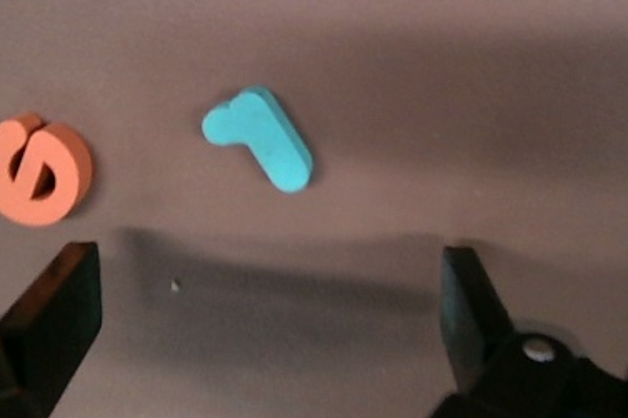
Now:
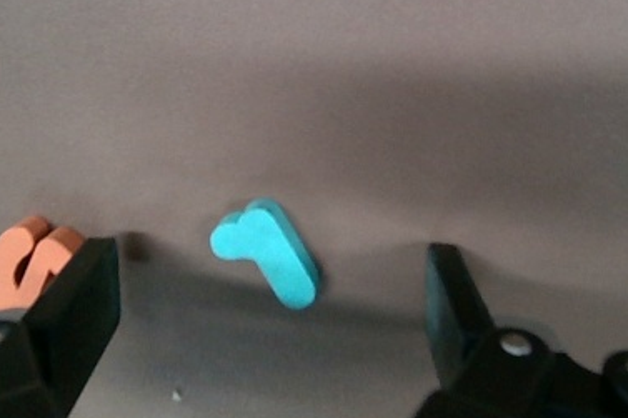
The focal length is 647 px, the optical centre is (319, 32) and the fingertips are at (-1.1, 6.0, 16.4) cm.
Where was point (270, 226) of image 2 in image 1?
[262, 110]
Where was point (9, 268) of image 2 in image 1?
[3, 163]
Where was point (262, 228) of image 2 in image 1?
[254, 113]
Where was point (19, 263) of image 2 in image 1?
[13, 157]
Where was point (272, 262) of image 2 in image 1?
[265, 145]
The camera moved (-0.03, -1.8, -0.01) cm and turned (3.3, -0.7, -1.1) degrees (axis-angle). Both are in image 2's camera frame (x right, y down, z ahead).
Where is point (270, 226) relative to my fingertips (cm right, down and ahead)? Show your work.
Match in image 1: (262, 110)
Lens distortion: small
Without the rotation = (262, 110) rotated by (-3.3, 0.7, 1.1) degrees = (268, 147)
Parallax in y = 147 - 226 = -79 px
Pixels from centre = 147 - 32 = 115 px
Depth = (focal length * move down - pixels from centre * move ahead) / parallax = (647 * (-1.8) - 115 * (-0.01)) / (-79) = (-1164.6 - (-1.15)) / (-79) = -1163.45 / (-79) = 14.7 cm
Right of the camera = (x - centre x) * depth / focal length = (270 - 319) * 14.7 / 647 = -1.1 cm
Down from the camera = (y - centre y) * depth / focal length = (226 - 32) * 14.7 / 647 = 4.4 cm
From the fingertips = (right, down, depth) - fingertips = (-1.1, 4.4, 14.7) - (-1.1, 6.0, 16.4) = (0.0, -1.6, -1.7) cm
Would closing now pinch that exact spot? maybe
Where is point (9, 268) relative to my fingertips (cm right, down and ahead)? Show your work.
Match in image 1: (3, 163)
Lens distortion: small
Without the rotation = (3, 163) rotated by (-3.3, 0.7, 1.1) degrees = (6, 195)
Parallax in y = 195 - 268 = -73 px
Pixels from centre = 195 - 32 = 163 px
Depth = (focal length * move down - pixels from centre * move ahead) / parallax = (647 * (-1.8) - 163 * (-0.01)) / (-73) = (-1164.6 - (-1.63)) / (-73) = -1162.97 / (-73) = 15.9 cm
Right of the camera = (x - centre x) * depth / focal length = (9 - 319) * 15.9 / 647 = -7.6 cm
Down from the camera = (y - centre y) * depth / focal length = (268 - 32) * 15.9 / 647 = 5.8 cm
From the fingertips = (right, down, depth) - fingertips = (-7.6, 5.8, 15.9) - (-1.1, 6.0, 16.4) = (-6.5, -0.2, -0.5) cm
Would closing now pinch that exact spot? no
